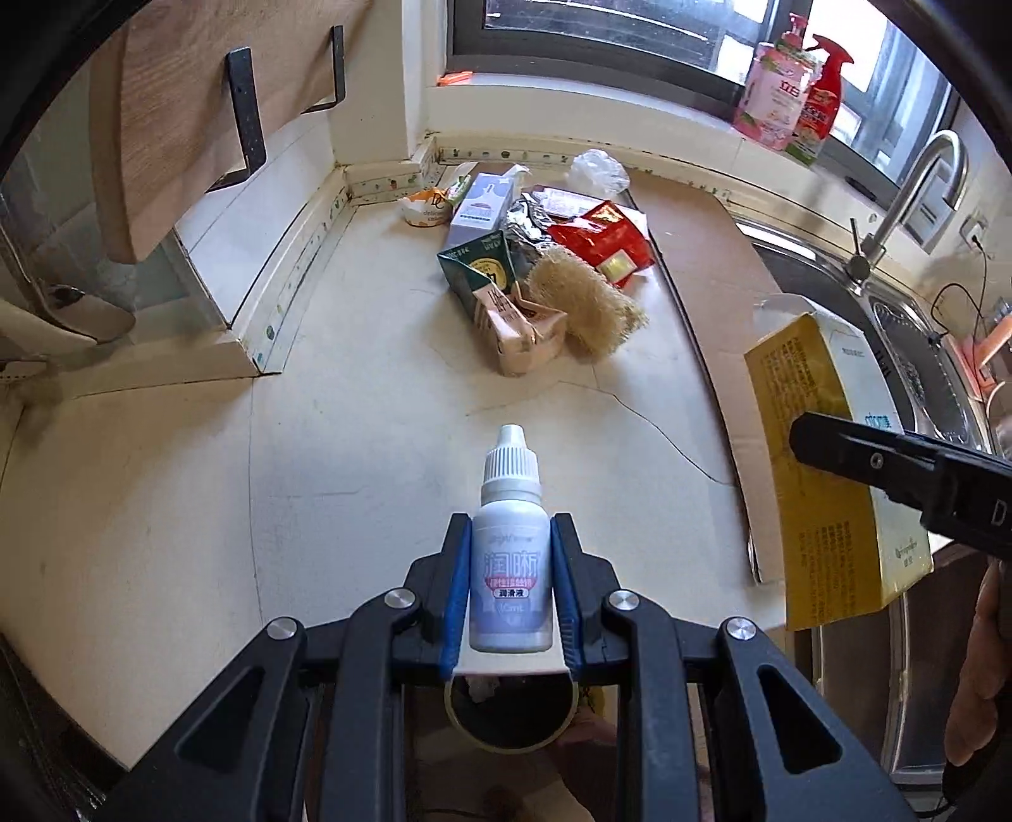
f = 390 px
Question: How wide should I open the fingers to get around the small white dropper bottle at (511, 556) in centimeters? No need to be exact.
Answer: 2 centimeters

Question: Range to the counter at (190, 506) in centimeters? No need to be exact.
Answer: 20 centimeters

